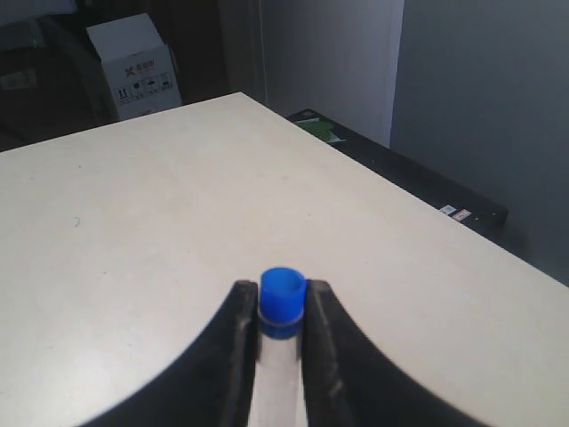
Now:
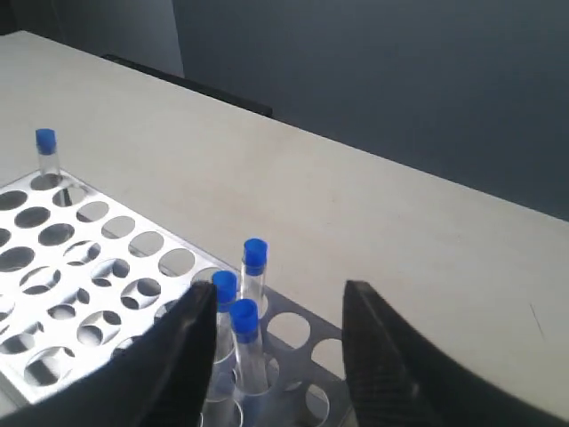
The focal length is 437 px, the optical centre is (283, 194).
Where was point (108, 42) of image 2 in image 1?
[308, 94]
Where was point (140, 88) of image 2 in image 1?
[370, 198]
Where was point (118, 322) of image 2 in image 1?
out of view
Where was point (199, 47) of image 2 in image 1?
[418, 118]
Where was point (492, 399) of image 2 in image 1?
on the gripper
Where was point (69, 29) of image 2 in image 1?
[272, 76]
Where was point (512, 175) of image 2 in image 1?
out of view
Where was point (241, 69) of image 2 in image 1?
[471, 153]
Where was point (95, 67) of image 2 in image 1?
[314, 154]
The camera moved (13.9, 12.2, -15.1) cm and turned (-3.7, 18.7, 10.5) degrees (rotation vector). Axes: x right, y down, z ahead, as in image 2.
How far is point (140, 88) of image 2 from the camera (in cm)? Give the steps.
Match in image 1: (370, 198)
Lens distortion: small
Without the rotation = (370, 198) rotated by (3.7, -18.7, -10.5) degrees = (223, 167)
Shift in x = 223 - 140 = 83 px
Pixels from centre = 223 - 283 = -60 px
Depth = (focal length * move right - pixels from centre * move ahead) / shift = (437 * 13.9 - (-60) * (-15.1)) / 83 = (6074.3 - 906) / 83 = 5168.3 / 83 = 62.3 cm
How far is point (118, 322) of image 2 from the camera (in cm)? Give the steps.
Match in image 1: out of view, so can't triangulate
Estimated depth ≈ 22.2 cm
